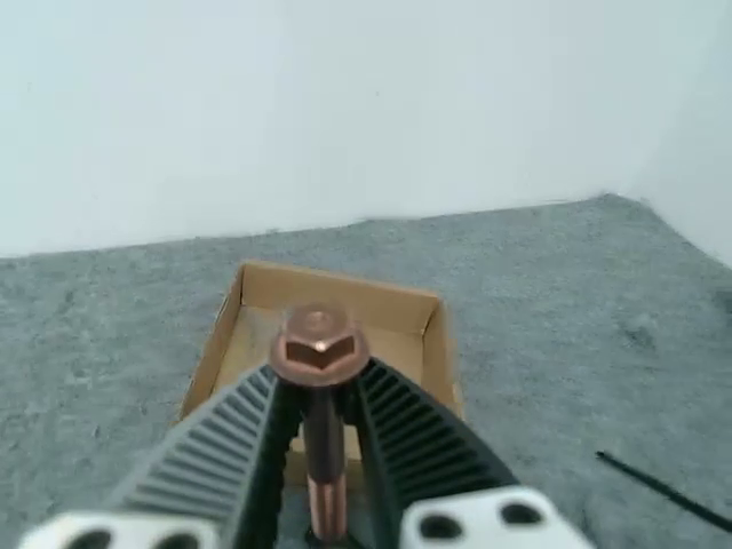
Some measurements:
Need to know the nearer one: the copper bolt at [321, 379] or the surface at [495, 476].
In the depth comparison of the copper bolt at [321, 379] and the surface at [495, 476], the closer one is the surface at [495, 476].
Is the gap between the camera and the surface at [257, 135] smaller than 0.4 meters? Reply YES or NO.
NO.
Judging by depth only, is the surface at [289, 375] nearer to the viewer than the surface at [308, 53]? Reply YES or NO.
YES.
